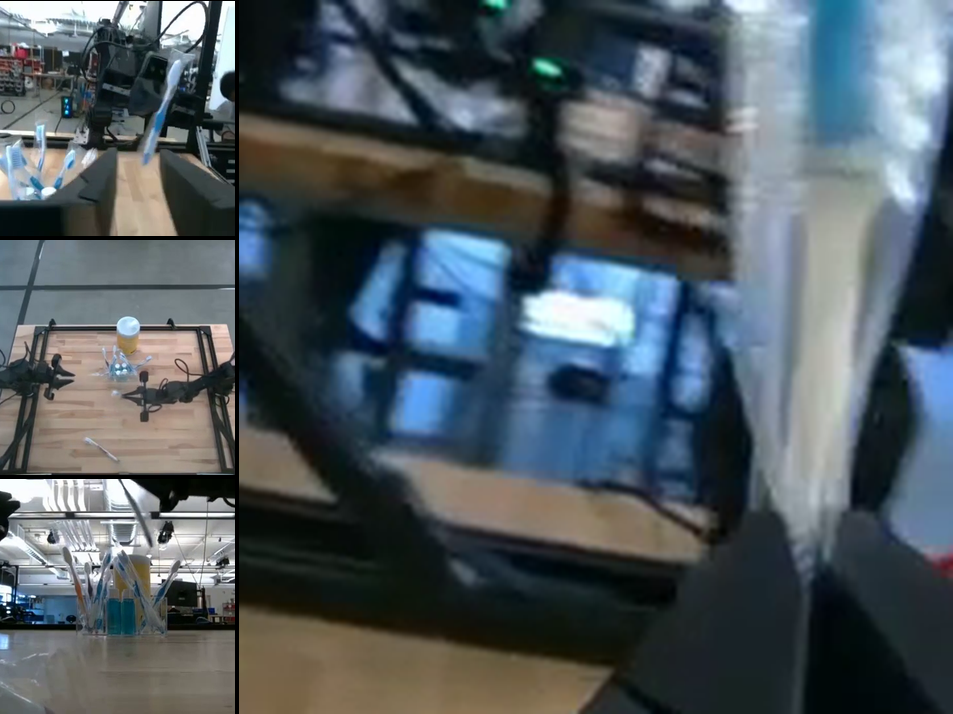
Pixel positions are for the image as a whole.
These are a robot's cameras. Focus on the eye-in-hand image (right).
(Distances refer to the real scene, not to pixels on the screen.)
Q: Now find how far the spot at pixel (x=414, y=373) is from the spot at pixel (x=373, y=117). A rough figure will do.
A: ~1.0 meters
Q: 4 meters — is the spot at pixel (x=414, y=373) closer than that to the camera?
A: yes
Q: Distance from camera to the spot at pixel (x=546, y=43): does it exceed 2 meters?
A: no
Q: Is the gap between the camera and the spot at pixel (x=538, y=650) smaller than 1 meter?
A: yes
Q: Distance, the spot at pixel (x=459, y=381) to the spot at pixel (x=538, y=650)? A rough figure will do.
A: Looks like 2.1 meters.
